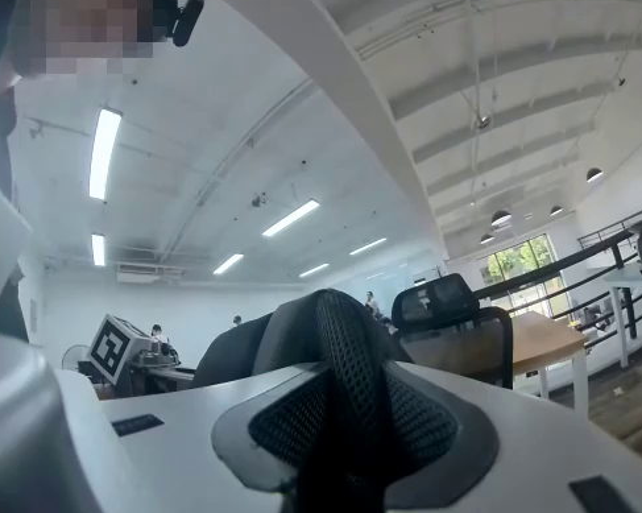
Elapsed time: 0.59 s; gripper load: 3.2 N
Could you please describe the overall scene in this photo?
This is a bright, white-walled indoor workspace with a high ceiling, seen through a wide-angle lens. A pale surface and a dark gripper-like object with mesh panels fill the foreground, with office seating, a wooden-topped table and a dark railing beyond. A few people are visible, including someone close by at the upper left whose face is blurred.
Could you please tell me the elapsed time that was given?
0.59 s
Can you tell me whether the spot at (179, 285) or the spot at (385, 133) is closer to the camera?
the spot at (385, 133)
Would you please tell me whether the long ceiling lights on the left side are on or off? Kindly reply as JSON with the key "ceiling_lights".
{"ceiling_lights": "on"}
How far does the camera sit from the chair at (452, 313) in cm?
63 centimetres
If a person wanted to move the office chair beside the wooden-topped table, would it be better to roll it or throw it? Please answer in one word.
Roll
